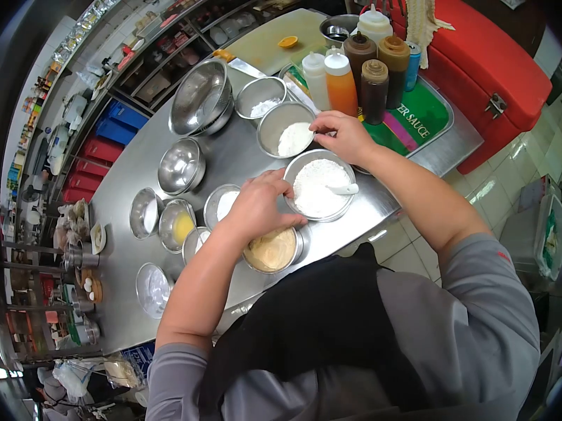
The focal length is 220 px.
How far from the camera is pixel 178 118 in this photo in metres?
0.599

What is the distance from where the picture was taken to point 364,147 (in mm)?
343

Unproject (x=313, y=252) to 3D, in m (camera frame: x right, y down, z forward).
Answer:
(0.077, 0.096, 0.492)

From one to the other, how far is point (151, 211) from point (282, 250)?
19.36 inches

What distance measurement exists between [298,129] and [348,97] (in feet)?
0.495

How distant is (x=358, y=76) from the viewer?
0.349 meters

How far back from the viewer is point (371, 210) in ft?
1.771

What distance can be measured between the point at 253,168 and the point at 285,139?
0.120 m

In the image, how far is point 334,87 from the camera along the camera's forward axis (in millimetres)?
392

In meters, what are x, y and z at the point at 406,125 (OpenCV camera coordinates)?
(0.312, -0.212, 0.441)

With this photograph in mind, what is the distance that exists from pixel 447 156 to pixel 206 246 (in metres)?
0.562

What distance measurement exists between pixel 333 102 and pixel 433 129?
26.7 centimetres

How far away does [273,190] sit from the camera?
1.180ft

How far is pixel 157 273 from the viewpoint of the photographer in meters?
0.596

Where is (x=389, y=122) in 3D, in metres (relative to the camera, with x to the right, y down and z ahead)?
(0.271, -0.222, 0.461)

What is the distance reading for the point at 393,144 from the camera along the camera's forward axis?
0.467m

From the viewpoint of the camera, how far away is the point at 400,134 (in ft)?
1.472
